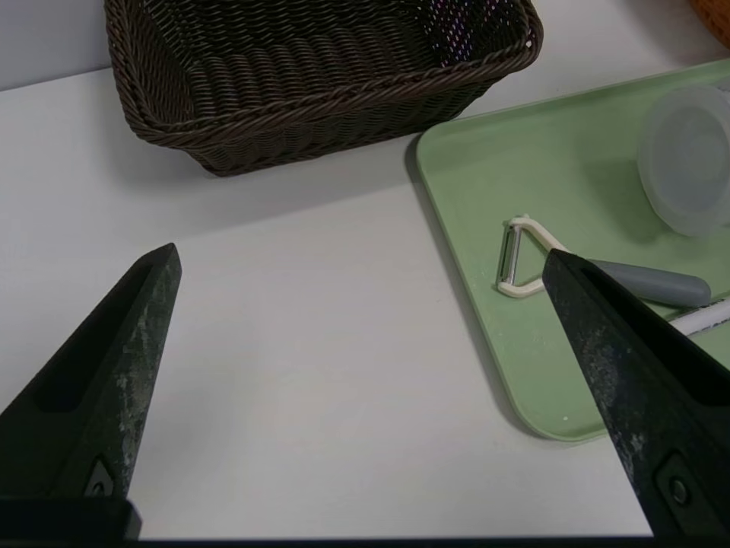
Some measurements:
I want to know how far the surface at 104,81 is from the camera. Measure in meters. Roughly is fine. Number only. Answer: 0.46
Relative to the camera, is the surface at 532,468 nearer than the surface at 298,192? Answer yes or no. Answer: yes
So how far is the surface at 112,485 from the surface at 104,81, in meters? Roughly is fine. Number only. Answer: 0.49
